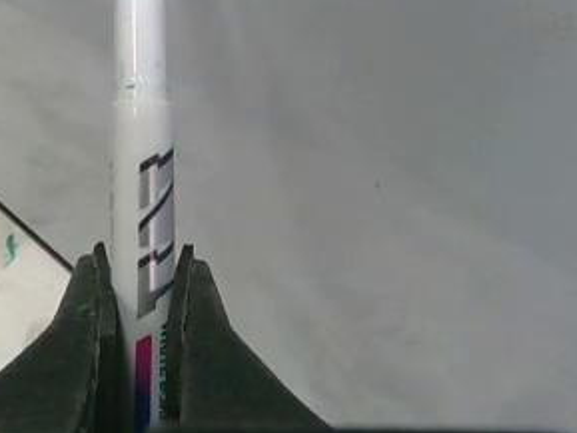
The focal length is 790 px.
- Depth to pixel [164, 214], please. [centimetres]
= 11.9
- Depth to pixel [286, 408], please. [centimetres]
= 8.2
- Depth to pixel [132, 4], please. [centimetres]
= 11.5
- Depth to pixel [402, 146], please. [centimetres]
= 16.2
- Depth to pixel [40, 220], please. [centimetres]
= 34.7
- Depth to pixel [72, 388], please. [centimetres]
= 8.4
